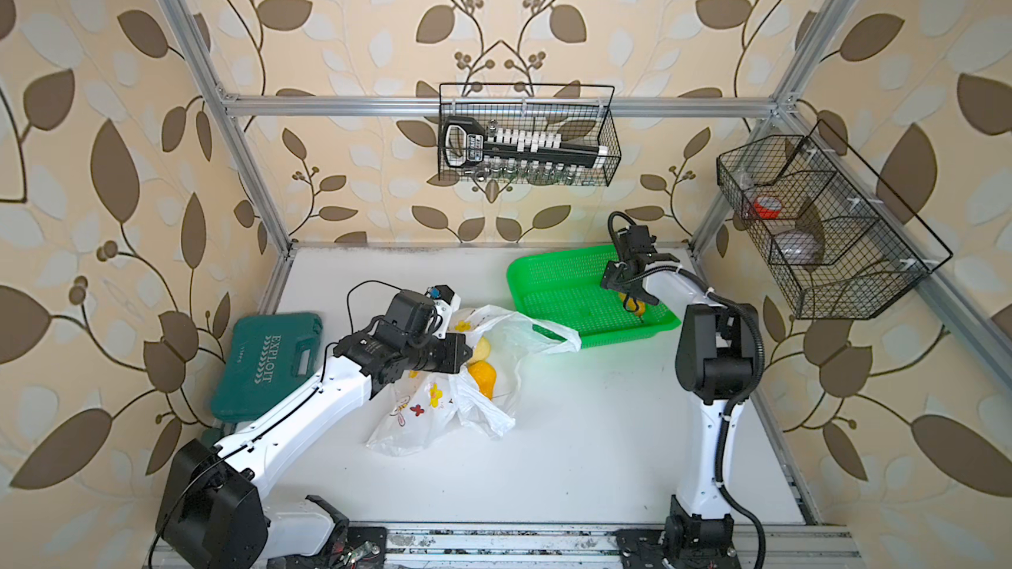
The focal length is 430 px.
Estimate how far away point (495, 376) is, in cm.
94.9
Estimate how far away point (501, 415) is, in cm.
71.3
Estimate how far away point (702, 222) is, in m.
1.205
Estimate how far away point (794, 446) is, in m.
0.921
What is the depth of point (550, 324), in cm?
84.5
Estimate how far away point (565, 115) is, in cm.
94.0
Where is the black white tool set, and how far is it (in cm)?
(468, 142), 85.5 cm
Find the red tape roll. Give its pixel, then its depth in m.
(767, 207), 0.828 m
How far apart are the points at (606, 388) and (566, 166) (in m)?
0.486
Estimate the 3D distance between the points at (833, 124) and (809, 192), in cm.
12.4
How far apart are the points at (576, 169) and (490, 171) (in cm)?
17.6
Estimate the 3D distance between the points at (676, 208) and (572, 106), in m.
0.464
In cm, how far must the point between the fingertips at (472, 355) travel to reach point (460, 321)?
9.7
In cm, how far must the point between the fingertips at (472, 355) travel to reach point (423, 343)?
17.8
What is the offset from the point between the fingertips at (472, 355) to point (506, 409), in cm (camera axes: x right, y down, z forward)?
7.4, 12.9, 10.7
